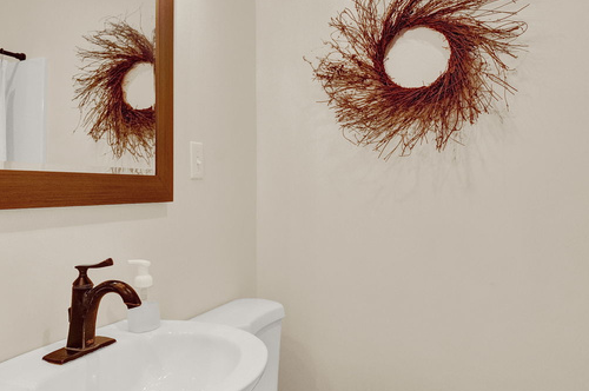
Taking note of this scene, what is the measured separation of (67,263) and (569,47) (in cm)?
150

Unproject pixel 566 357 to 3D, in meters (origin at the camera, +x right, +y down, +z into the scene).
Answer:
(0.80, 0.48, 1.63)

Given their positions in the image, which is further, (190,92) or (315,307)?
(315,307)

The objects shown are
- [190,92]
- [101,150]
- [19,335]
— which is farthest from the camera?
[190,92]

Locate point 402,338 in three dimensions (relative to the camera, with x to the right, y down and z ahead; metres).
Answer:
(0.35, 0.48, 1.81)

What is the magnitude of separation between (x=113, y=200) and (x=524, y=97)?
1.24m

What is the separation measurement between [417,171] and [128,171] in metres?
0.94

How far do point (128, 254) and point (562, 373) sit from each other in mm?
1308

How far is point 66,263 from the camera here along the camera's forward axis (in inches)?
43.9

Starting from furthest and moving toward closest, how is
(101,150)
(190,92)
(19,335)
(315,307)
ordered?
(315,307)
(190,92)
(101,150)
(19,335)

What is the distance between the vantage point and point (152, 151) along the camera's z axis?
1.40m

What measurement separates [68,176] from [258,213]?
951 mm

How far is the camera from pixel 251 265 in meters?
1.96

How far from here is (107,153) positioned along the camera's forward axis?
49.0 inches

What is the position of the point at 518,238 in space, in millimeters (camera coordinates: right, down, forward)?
(680, 131, 1675)

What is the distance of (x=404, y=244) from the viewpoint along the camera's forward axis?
70.7 inches

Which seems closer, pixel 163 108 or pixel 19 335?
pixel 19 335

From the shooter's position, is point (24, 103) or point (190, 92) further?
point (190, 92)

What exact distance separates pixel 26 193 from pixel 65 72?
29cm

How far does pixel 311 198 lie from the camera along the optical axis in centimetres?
191

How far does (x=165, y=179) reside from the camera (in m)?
1.43

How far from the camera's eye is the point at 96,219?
1206mm

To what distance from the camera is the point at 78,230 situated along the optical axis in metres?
1.15
